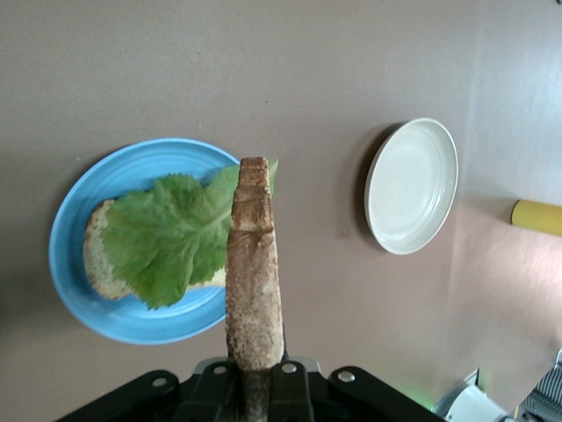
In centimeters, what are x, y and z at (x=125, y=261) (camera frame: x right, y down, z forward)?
(-13.7, 4.0, 29.1)

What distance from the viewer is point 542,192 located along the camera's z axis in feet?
2.62

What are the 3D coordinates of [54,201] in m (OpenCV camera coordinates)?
(-0.190, -0.011, 0.279)

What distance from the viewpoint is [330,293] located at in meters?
0.48

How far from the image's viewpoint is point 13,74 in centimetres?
24.8

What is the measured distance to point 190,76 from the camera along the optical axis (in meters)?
0.32

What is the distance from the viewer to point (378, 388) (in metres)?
0.10

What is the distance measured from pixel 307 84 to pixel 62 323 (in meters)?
0.34

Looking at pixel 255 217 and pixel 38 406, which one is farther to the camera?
pixel 38 406

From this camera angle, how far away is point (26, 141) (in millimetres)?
260

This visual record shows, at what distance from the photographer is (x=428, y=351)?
67.1 cm

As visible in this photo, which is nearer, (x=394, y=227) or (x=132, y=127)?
(x=132, y=127)

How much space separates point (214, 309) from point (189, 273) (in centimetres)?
6.7

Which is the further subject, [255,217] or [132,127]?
[132,127]

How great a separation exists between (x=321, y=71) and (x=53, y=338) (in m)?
0.38

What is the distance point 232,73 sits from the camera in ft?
1.10

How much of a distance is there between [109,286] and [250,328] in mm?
231

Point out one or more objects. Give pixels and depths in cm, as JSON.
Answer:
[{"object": "held slice", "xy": [255, 264], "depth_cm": 12.5}, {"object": "lettuce", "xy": [171, 233], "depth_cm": 30.1}, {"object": "blue plate", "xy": [66, 264], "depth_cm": 27.8}]
